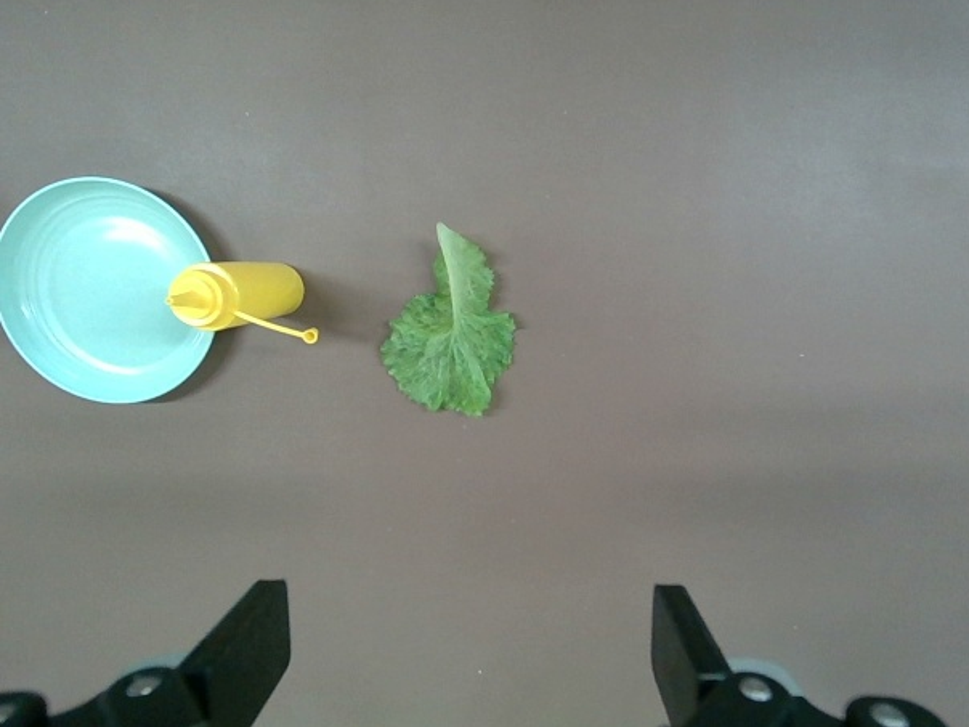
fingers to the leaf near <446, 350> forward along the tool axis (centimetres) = 40.6
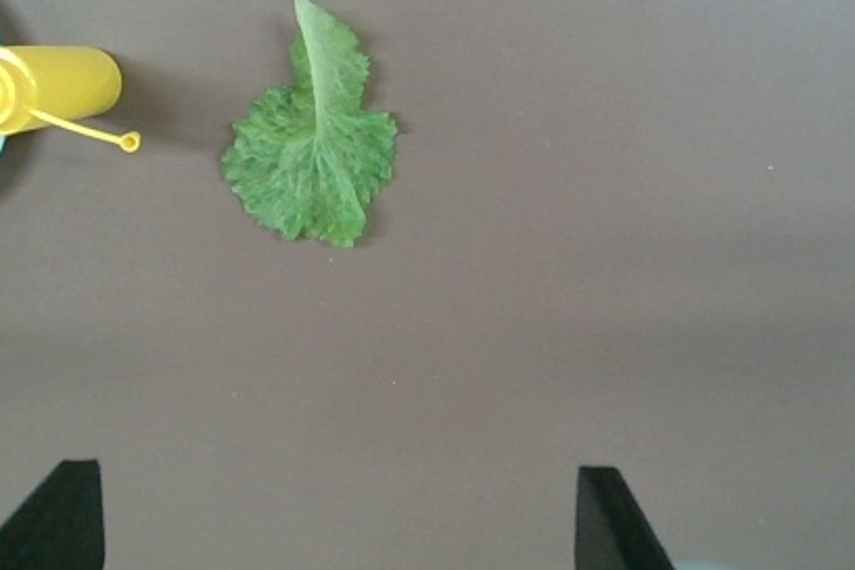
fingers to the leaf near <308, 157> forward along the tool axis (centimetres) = 40.7
